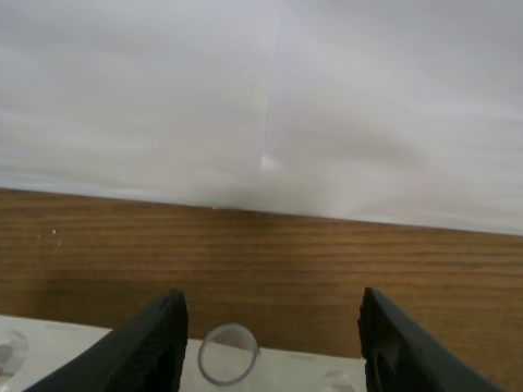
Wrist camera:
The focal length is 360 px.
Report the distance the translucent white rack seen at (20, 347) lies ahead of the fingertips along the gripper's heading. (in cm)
Roughly 1 centimetre.
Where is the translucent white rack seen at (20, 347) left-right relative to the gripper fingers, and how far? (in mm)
90 millimetres to the left.
